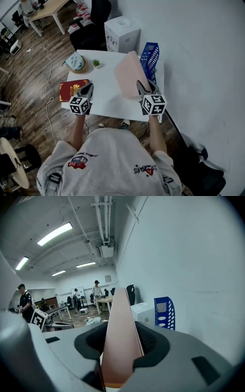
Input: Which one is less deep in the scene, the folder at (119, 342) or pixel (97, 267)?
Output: folder at (119, 342)
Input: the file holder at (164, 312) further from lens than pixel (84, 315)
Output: no
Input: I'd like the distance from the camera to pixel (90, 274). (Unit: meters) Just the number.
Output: 4.44
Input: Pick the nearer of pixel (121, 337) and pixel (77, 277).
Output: pixel (121, 337)
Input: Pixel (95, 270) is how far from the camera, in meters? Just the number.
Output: 4.45
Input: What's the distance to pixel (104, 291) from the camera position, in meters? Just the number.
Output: 4.79
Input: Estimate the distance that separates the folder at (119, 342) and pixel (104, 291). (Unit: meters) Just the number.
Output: 4.95
